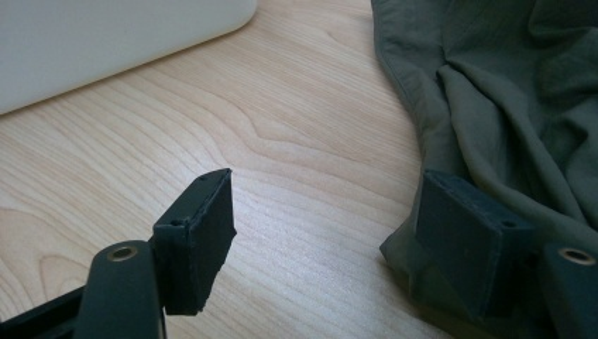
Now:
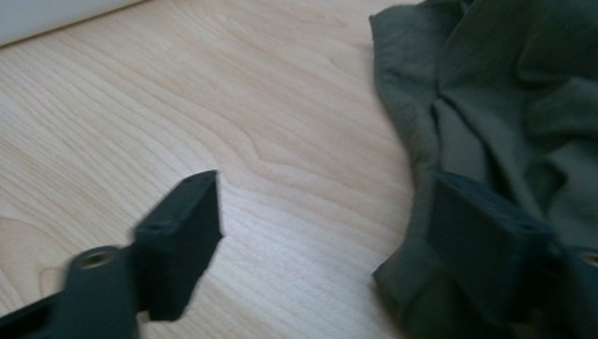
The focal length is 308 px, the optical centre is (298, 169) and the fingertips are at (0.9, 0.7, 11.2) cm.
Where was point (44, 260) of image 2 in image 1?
[44, 248]
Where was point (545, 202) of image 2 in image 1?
[563, 162]
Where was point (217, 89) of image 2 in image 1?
[213, 69]
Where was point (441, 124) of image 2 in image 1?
[448, 90]
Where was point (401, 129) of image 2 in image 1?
[405, 98]
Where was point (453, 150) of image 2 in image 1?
[463, 114]
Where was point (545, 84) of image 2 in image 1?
[560, 38]
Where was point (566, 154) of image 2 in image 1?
[585, 111]
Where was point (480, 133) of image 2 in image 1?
[491, 95]
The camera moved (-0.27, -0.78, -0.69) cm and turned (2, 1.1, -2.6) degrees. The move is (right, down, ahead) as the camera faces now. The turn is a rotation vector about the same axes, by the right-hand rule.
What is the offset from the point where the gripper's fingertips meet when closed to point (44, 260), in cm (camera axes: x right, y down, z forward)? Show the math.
Match in image 1: (44, 248)
Lens distortion: small
Corrected for the turn = (44, 248) rotated by (-2, -1.1, 2.6) degrees = (28, 249)
Parallax in x = 28 - 44 = -16 px
Pixels from centre = 28 - 298 = -270 px
Depth = (focal length * move right - pixels from centre * move ahead) / parallax = (308 * (-0.27) - (-270) * (-0.69)) / (-16) = (-83.16 - 186.3) / (-16) = -269.46 / (-16) = 16.8 cm
Right of the camera = (x - centre x) * depth / focal length = (44 - 298) * 16.8 / 308 = -13.9 cm
Down from the camera = (y - centre y) * depth / focal length = (260 - 169) * 16.8 / 308 = 5.0 cm
From the fingertips = (right, down, depth) - fingertips = (-13.9, 5.0, 16.8) - (0.9, 0.7, 11.2) = (-14.8, 4.3, 5.6) cm
Would closing now pinch that exact spot? no
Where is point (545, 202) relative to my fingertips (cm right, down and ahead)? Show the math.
Match in image 1: (563, 162)
Lens distortion: small
Corrected for the turn = (563, 162) rotated by (-2, -1.1, 2.6) degrees = (553, 184)
Parallax in y = 184 - 202 = -18 px
Pixels from centre = 184 - 169 = 15 px
Depth = (focal length * move down - pixels from centre * move ahead) / parallax = (308 * (-0.78) - 15 * (-0.69)) / (-18) = (-240.24 - (-10.35)) / (-18) = -229.89 / (-18) = 12.8 cm
Right of the camera = (x - centre x) * depth / focal length = (545 - 298) * 12.8 / 308 = 10.3 cm
Down from the camera = (y - centre y) * depth / focal length = (202 - 169) * 12.8 / 308 = 1.4 cm
From the fingertips = (right, down, depth) - fingertips = (10.3, 1.4, 12.8) - (0.9, 0.7, 11.2) = (9.4, 0.7, 1.6) cm
Would closing now pinch that exact spot? no
